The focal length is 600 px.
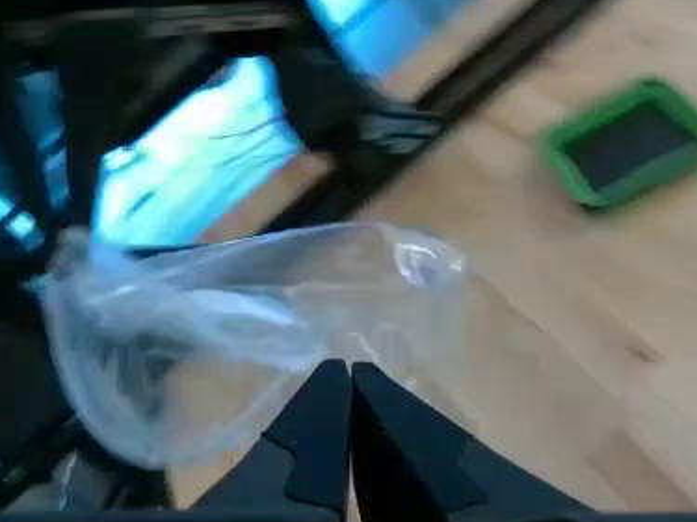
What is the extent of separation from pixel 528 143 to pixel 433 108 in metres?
0.139

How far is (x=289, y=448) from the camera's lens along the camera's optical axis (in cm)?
7.1

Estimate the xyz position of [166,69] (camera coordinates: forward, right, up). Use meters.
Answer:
(0.209, -0.065, 0.068)

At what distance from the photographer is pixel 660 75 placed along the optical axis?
1.914 feet

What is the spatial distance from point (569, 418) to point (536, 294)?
11.2cm

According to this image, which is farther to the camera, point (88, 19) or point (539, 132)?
point (539, 132)

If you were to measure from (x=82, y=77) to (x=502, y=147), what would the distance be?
1.676 ft

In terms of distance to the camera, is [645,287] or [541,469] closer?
[541,469]

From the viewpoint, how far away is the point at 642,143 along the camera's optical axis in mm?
536

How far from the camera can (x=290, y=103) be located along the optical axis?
0.587m

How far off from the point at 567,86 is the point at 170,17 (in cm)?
53.1

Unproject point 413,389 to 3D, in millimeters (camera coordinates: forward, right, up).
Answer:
(508, 53, -108)

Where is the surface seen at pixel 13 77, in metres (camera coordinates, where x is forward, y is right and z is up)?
(0.178, -0.103, 0.057)

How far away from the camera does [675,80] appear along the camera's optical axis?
0.570 metres

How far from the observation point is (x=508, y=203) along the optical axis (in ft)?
1.904

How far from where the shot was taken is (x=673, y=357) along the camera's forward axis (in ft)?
1.390

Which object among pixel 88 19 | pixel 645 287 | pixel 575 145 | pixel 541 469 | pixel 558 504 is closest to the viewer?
pixel 558 504

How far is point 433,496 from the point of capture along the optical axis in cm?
6.1

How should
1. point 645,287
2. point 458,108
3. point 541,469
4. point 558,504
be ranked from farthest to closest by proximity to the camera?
1. point 458,108
2. point 645,287
3. point 541,469
4. point 558,504

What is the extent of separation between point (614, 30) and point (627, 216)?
253 mm

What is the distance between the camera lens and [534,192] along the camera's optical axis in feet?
1.879

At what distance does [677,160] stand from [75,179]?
47.2 cm

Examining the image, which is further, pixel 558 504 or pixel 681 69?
pixel 681 69
